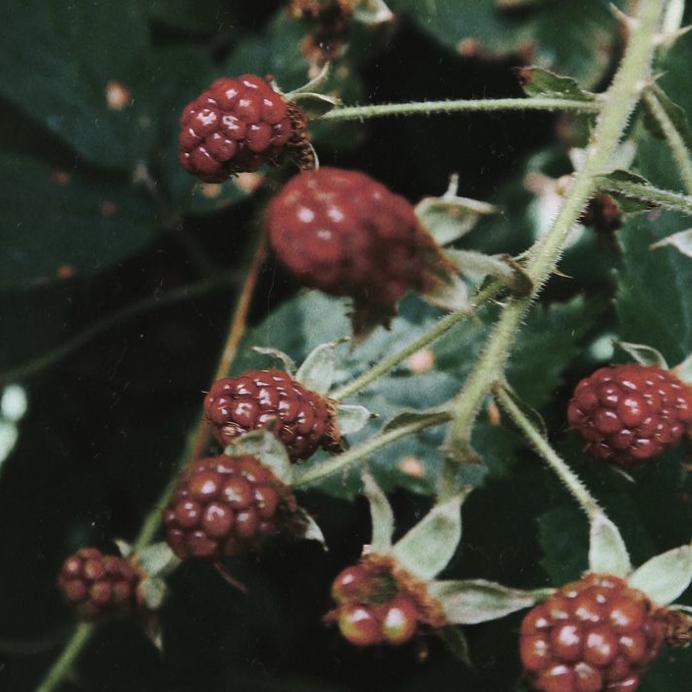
estimated depth of the unripe red blackberry @ column 353, row 240: 0.140 meters.
estimated depth of the green leaf @ column 49, row 22: 0.223 meters.
the unripe red blackberry @ column 353, row 240 actual length: 0.016 meters.
